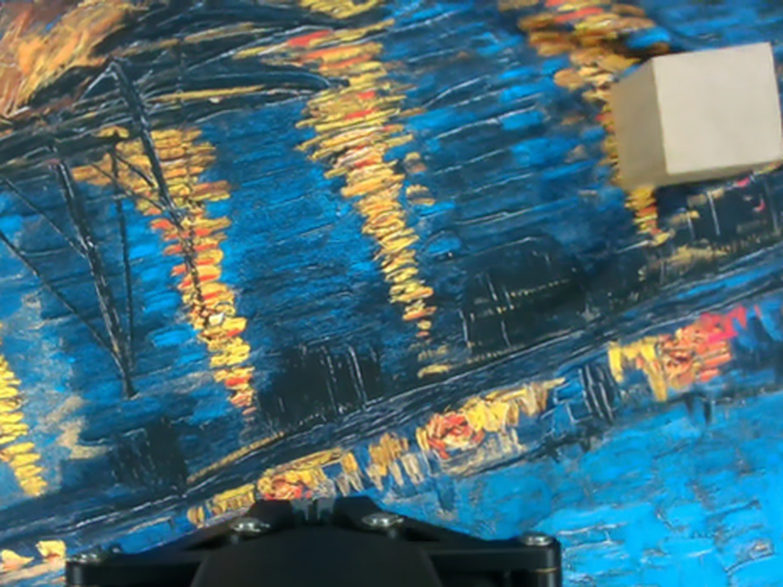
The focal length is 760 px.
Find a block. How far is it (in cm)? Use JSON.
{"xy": [697, 115], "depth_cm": 38.2}
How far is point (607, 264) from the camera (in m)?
0.442
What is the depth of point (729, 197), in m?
0.442
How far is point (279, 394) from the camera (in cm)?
44.7
